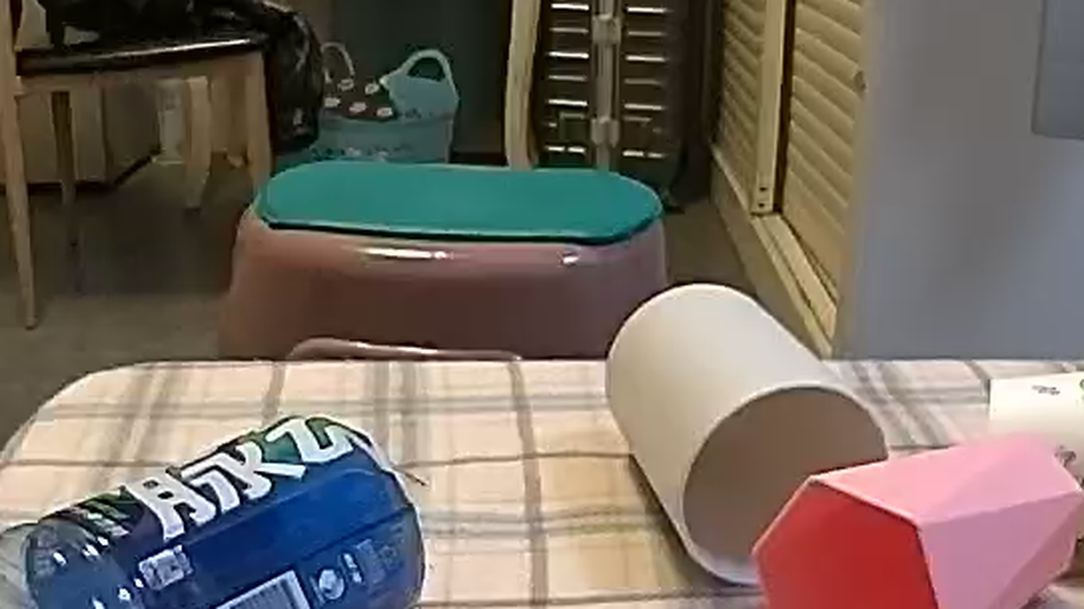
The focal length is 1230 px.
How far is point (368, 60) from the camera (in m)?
2.66
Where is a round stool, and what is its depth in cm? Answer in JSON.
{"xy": [444, 258], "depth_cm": 84.8}
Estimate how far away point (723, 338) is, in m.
0.40
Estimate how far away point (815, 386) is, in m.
0.35
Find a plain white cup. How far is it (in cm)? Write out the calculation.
Location: (743, 428)
Edge pixels: (647, 489), (802, 343)
Span in pixels = √((802 - 647)² + (489 - 343)²) = 213 px
Actual span ≈ 6.7 cm
Distance from the camera = focal length × actual span / span in pixels = 1230 × 6.7 / 213 = 38.7 cm
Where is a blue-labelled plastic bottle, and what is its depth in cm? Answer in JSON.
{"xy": [204, 608], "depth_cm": 28.2}
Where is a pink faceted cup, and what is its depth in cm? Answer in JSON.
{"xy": [913, 568], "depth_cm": 29.2}
